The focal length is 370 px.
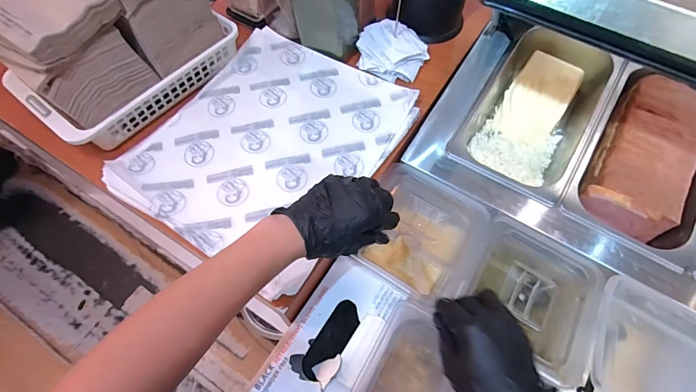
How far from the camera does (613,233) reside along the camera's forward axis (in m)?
0.497

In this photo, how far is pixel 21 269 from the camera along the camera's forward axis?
1302mm

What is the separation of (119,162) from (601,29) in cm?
56.2

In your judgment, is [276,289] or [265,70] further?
[265,70]

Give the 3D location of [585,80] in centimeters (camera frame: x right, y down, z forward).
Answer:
(40.7, -19.8, 63.6)

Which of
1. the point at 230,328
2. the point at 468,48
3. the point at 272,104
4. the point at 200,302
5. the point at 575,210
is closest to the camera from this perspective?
the point at 200,302

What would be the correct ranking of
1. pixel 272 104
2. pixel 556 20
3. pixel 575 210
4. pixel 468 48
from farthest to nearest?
1. pixel 468 48
2. pixel 272 104
3. pixel 575 210
4. pixel 556 20

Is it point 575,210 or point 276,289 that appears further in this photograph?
point 575,210

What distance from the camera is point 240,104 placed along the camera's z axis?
1.854ft

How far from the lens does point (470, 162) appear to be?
1.815 ft

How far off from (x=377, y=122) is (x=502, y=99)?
262 millimetres

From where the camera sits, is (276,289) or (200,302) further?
(276,289)

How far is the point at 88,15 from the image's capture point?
441 millimetres

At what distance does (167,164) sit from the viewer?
512 mm

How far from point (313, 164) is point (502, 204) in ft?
0.898

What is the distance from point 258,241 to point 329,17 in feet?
1.215

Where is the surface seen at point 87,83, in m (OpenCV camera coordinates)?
(-0.343, -0.148, 0.488)

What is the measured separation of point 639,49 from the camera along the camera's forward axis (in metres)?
0.318

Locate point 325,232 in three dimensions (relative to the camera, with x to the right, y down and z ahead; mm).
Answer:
(-22, 35, 356)

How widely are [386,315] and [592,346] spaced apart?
0.238 meters

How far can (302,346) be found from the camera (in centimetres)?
45.7

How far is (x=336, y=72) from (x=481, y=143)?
0.872ft

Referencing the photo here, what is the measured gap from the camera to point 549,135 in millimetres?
628
